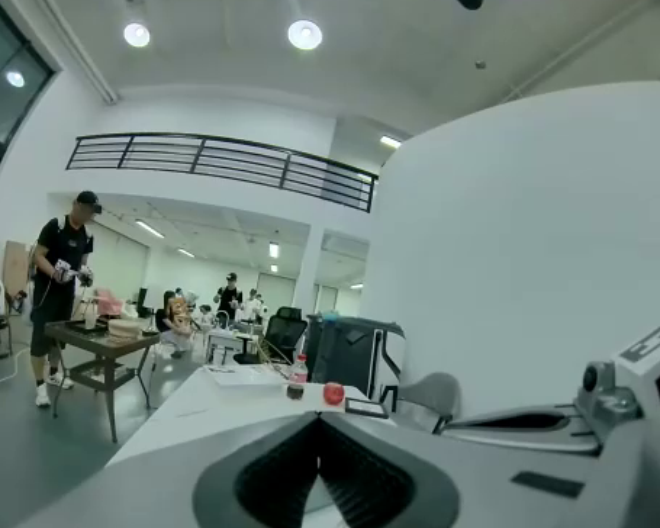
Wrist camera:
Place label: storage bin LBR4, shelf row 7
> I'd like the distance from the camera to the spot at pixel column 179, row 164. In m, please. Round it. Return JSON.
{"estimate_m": 3.2}
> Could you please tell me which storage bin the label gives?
LBR4
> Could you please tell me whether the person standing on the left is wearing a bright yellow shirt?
No, the shirt is dark.
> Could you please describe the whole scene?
This is a bright, white-walled indoor space with a high ceiling and a balcony with a dark railing. A person in dark clothes and a cap stands by a small table on the left, and more people are in the background. In front of the gripper is a white table with a few items on it, including a bottle and a round red object.
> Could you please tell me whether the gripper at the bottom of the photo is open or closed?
It looks closed, with the tips together.
